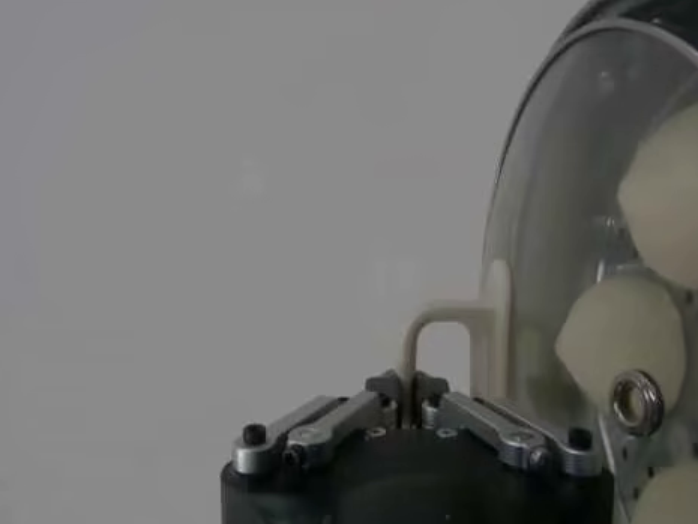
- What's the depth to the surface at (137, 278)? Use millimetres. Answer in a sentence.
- Relative to the camera, the surface at (137, 278) sits at a depth of 533 millimetres.
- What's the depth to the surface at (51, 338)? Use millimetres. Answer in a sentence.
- Relative to the camera, the surface at (51, 338) sits at a depth of 533 millimetres.
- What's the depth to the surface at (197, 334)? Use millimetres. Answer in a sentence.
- Relative to the camera, the surface at (197, 334) sits at a depth of 528 millimetres.
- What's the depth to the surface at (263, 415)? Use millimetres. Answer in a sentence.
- Relative to the camera, the surface at (263, 415) sits at a depth of 521 millimetres.
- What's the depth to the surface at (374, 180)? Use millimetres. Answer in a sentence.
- Relative to the camera, the surface at (374, 180) sits at a depth of 534 millimetres.
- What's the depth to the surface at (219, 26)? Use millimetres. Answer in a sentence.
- Relative to the camera, the surface at (219, 26) sits at a depth of 539 millimetres.
